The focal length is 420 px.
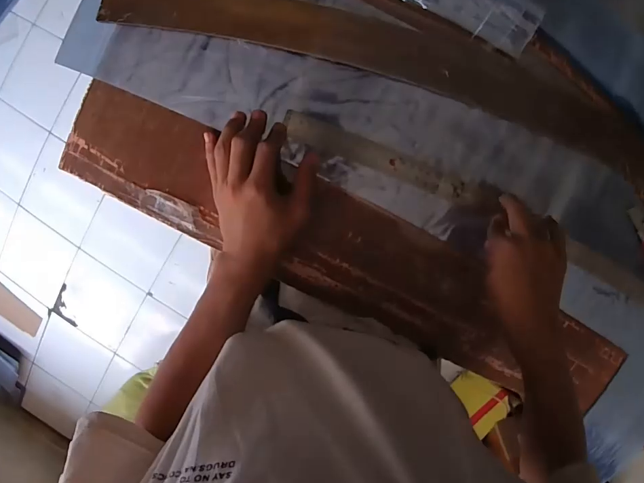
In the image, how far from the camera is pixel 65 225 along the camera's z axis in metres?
1.429

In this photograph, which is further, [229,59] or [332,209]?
[332,209]

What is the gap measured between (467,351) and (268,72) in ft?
1.332

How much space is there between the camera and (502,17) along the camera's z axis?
14.66 inches

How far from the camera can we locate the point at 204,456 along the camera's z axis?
0.241m

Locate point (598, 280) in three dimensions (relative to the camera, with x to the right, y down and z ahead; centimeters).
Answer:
(37.6, 5.1, 47.9)

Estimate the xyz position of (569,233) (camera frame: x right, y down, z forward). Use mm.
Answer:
(302, -10, 449)

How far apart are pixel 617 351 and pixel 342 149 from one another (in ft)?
1.781

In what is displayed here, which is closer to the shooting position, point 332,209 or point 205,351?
point 205,351

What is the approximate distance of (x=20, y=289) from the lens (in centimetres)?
144.8

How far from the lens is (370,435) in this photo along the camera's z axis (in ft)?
0.819

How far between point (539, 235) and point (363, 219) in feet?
0.609

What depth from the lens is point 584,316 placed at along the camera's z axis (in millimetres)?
501

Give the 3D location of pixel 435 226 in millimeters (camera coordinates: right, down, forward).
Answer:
(124, -16, 448)

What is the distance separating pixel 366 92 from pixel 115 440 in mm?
403

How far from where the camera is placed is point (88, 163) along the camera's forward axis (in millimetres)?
412

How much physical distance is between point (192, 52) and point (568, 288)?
52.3 centimetres

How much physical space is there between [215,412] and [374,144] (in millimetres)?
291

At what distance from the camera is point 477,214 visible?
0.448m

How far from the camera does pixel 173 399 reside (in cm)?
35.3
